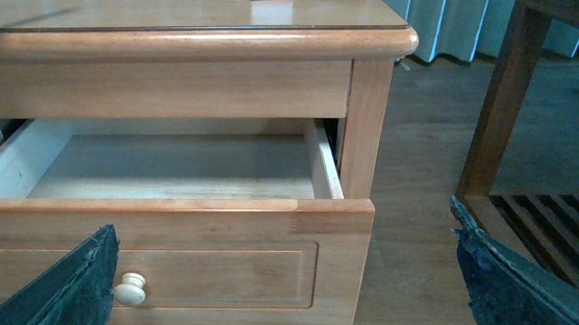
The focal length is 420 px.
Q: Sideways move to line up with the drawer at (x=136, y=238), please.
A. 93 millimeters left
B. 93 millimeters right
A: A.
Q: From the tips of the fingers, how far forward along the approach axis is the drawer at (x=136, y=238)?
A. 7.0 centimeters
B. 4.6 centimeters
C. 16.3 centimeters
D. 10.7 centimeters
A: C.
